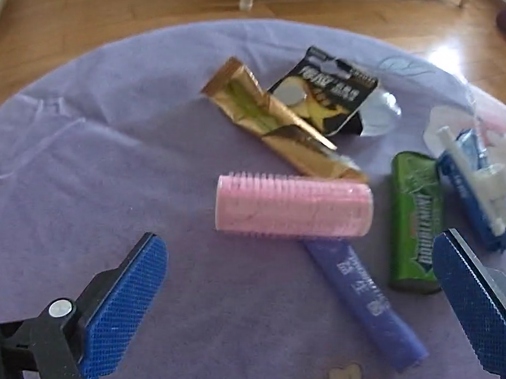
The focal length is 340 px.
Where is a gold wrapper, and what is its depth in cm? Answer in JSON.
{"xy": [277, 124], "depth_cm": 19.3}
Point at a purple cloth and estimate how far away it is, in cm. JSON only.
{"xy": [48, 198], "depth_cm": 13.8}
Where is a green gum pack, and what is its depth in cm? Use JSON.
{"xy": [417, 222], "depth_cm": 16.5}
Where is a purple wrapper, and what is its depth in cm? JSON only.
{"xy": [367, 304], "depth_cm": 14.0}
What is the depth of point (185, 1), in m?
1.371
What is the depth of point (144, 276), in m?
0.091
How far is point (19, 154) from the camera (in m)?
0.143
